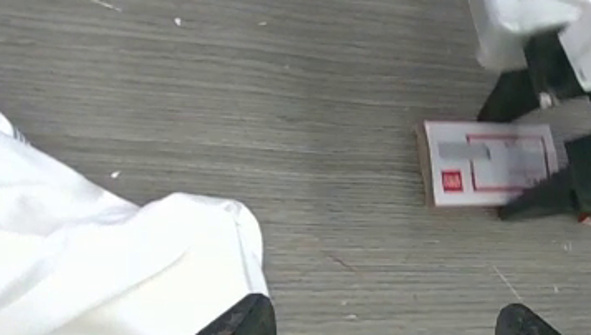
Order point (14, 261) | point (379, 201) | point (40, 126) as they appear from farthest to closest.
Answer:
point (379, 201) → point (40, 126) → point (14, 261)

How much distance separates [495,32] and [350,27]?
0.552 ft

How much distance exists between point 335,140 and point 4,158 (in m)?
0.136

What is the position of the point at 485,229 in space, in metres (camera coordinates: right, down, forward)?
(0.089, 0.029, 0.325)

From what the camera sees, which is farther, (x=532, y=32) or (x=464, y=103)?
(x=464, y=103)

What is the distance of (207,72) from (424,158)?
10.2cm

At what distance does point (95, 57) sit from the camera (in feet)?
0.989

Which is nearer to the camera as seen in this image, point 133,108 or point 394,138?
point 133,108

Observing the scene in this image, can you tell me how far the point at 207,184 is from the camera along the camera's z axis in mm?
297

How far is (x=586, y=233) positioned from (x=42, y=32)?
0.850 feet

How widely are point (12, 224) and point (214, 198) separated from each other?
7.3 centimetres

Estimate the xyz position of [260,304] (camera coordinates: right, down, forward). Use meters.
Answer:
(-0.006, 0.026, 0.138)

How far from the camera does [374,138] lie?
32.4 cm

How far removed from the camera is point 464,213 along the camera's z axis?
324 millimetres

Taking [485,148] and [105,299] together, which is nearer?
[105,299]

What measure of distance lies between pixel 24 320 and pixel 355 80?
0.573 feet

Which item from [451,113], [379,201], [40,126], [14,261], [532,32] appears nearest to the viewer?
[532,32]

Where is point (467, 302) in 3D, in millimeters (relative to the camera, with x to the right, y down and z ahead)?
(77, 60, 310)

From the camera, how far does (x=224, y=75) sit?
0.314 metres

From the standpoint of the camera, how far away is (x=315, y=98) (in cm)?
32.1

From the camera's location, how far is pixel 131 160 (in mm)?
292

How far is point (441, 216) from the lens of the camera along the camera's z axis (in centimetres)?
32.0

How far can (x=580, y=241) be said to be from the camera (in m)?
0.336
